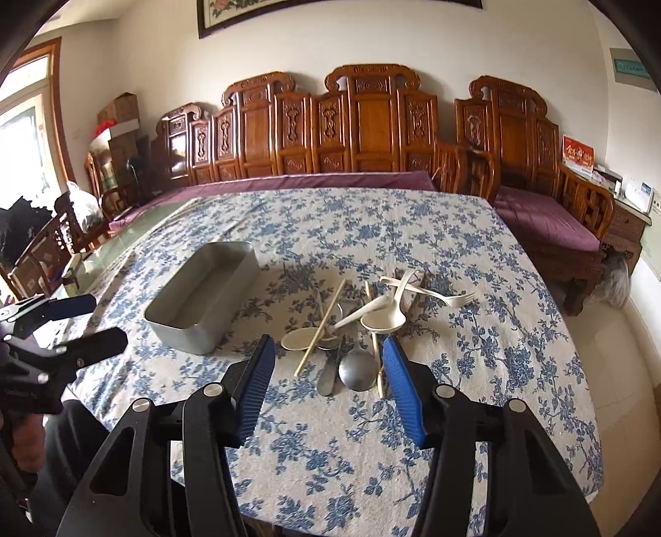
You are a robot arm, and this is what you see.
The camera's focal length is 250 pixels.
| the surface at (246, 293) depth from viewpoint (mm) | 401 |
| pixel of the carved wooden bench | (371, 136) |
